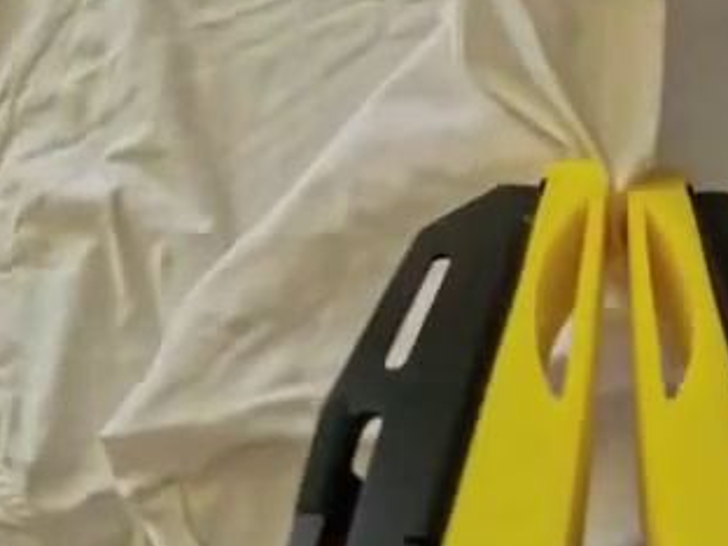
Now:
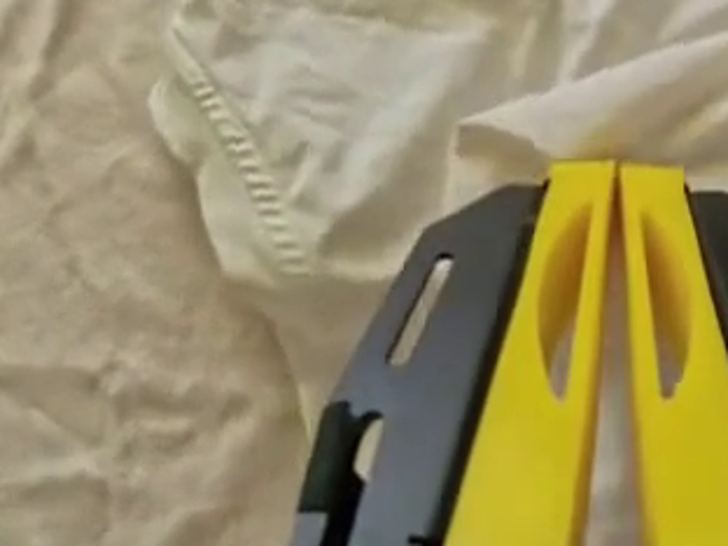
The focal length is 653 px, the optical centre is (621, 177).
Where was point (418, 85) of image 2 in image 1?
[61, 324]
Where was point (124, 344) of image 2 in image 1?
out of view
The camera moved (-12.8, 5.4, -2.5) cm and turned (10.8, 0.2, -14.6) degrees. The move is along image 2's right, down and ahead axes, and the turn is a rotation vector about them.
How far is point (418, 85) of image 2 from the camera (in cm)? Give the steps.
In image 1: (61, 324)
Lens distortion: too large to triangulate
Estimated depth ≈ 17.3 cm
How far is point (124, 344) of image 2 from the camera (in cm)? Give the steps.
In image 1: out of view, so can't triangulate
Estimated depth ≈ 14.4 cm
